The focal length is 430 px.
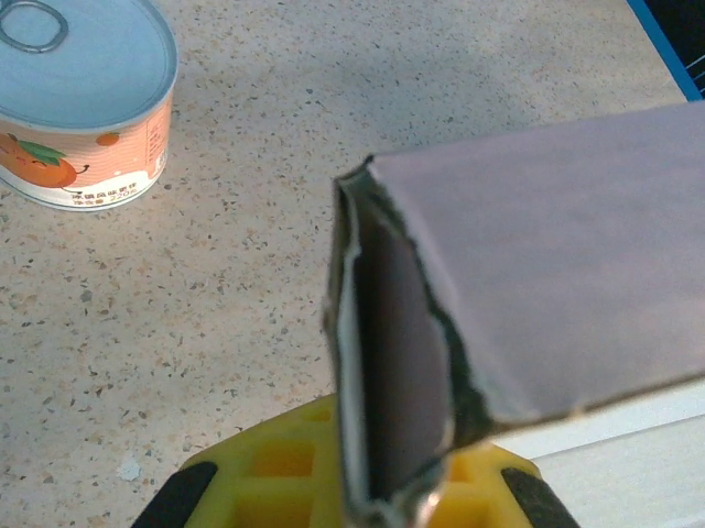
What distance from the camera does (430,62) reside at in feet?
1.069

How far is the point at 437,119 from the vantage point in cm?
30.7

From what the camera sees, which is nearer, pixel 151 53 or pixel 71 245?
pixel 151 53

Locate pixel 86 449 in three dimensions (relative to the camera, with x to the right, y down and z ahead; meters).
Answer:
(-0.100, 0.070, 0.160)

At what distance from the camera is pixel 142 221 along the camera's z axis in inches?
7.76

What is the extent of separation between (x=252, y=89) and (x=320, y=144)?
0.050m

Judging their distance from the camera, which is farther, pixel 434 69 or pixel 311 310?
pixel 434 69

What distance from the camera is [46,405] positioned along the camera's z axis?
0.159m

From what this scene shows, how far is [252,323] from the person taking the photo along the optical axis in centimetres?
20.2

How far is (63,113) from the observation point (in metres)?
0.139

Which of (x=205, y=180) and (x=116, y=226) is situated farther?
(x=205, y=180)

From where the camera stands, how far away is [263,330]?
20.4 cm

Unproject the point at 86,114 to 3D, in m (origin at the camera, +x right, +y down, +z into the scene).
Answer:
(-0.089, -0.050, 0.142)

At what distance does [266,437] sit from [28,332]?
0.145 metres

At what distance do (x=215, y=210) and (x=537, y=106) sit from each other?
0.296m

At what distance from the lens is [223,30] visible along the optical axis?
9.98 inches
